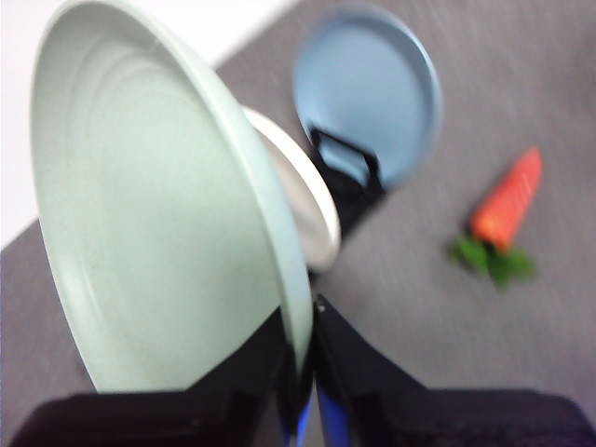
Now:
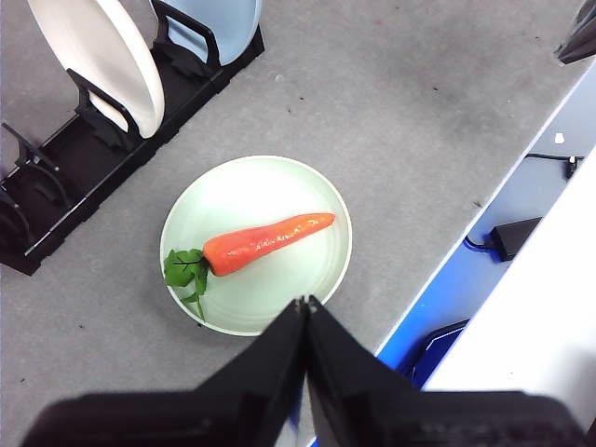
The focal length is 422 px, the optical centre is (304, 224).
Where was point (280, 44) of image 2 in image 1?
[438, 152]
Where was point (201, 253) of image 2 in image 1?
hidden
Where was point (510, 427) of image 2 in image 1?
on the gripper
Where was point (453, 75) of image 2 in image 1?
out of view
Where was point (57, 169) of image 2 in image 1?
hidden
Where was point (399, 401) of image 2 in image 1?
on the gripper
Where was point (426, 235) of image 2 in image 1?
out of view
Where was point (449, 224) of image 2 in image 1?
out of view
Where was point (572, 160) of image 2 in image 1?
out of view
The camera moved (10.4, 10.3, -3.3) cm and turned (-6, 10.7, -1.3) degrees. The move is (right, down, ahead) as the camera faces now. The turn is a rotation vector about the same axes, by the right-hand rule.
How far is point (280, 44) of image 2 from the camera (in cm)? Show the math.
In image 1: (438, 152)
Lens distortion: small
With the camera's turn undone = (438, 152) rotated by (6, -10.7, 1.3) degrees = (359, 112)
Disparity in x = 359 - 280 = 79 px
Pixels from centre = 359 - 304 = 55 px
Depth = (focal length * move right - pixels from centre * move ahead) / disparity = (422 * 10.4 - 55 * (-3.3)) / 79 = (4388.8 - (-181.5)) / 79 = 4570.3 / 79 = 57.9 cm
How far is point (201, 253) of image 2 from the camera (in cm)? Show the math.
In image 1: hidden, so can't triangulate
Depth by eye: about 44.4 cm
